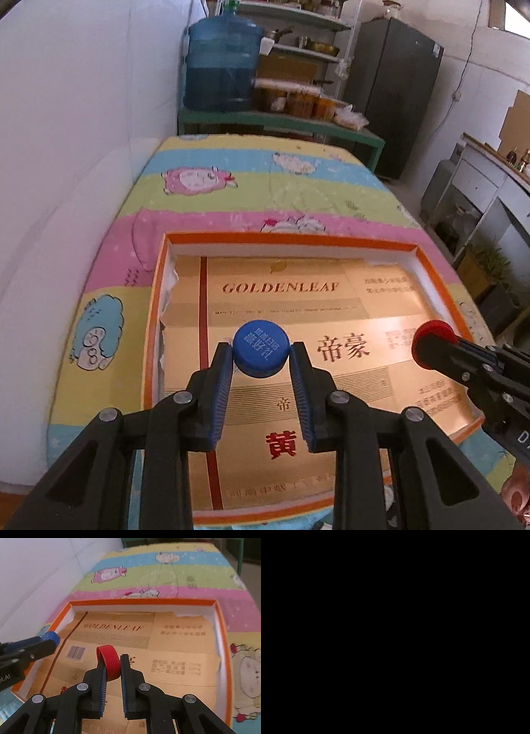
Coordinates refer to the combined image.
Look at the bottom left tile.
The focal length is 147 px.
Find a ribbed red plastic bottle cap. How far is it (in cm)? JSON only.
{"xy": [110, 661], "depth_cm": 10.1}
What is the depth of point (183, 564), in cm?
38.3
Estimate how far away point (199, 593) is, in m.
0.273
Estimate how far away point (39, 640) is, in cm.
18.0
